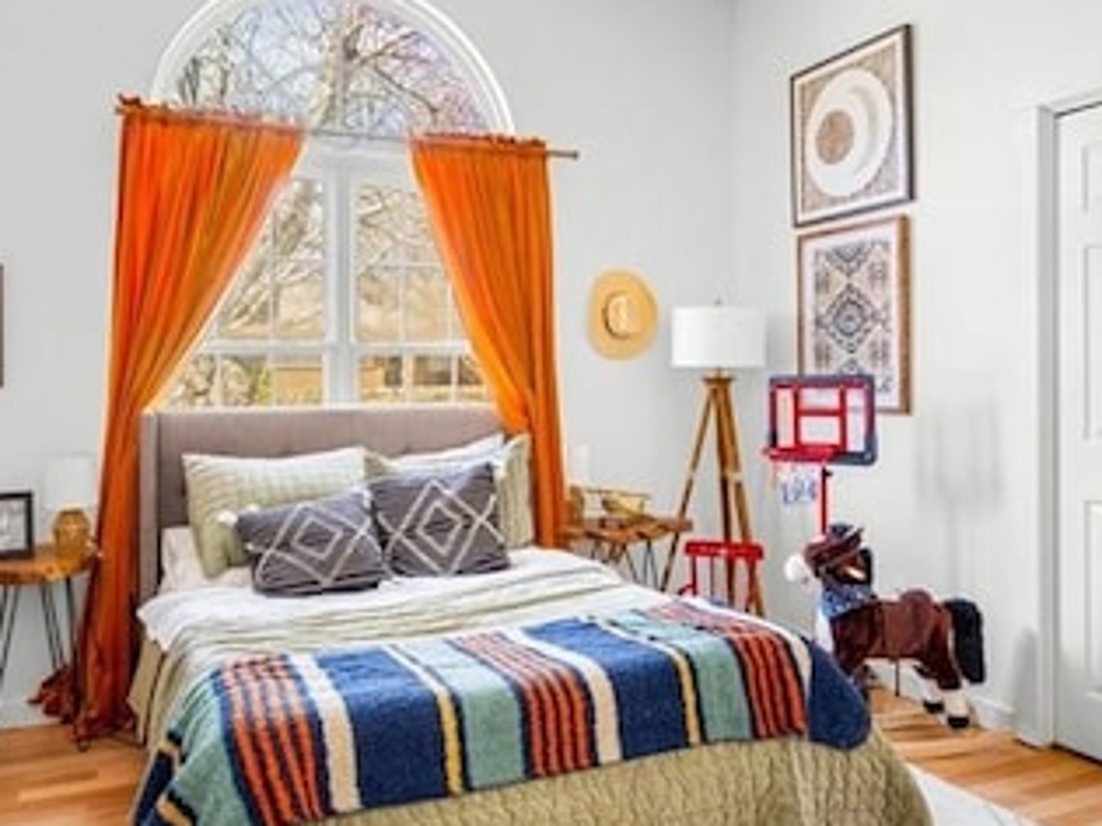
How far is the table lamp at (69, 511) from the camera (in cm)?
352.5
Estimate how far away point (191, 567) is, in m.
3.520
